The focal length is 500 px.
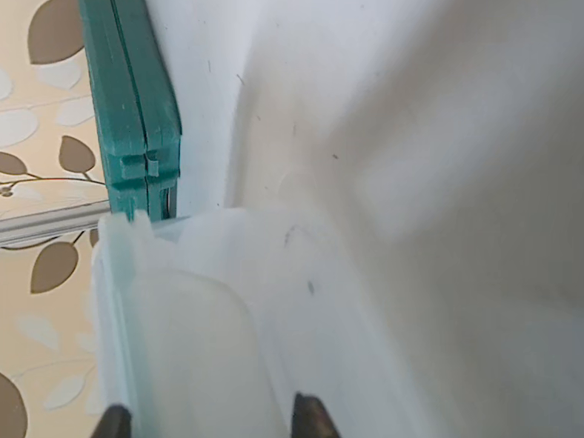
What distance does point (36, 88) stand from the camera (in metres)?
0.551

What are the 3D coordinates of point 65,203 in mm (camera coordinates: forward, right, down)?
(813, -393, -25)

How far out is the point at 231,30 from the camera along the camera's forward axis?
0.192 meters

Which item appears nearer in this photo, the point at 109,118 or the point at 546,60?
the point at 546,60

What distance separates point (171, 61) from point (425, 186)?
26.1 centimetres

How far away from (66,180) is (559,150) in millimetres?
788

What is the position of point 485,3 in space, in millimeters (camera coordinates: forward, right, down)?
(80, 29, -32)

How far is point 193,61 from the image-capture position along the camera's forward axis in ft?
0.878

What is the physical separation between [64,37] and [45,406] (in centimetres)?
54.9

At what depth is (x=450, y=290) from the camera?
10.9 cm

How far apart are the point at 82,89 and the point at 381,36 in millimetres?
563

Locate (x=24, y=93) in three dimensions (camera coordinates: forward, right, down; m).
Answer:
(0.550, -0.328, -0.142)

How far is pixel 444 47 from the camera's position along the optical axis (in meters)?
0.091

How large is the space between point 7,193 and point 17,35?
338mm

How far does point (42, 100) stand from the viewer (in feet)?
1.875

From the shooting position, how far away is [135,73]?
34.0cm

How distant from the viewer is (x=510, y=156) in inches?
3.39

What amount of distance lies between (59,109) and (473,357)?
61.5 cm

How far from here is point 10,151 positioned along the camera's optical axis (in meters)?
0.643
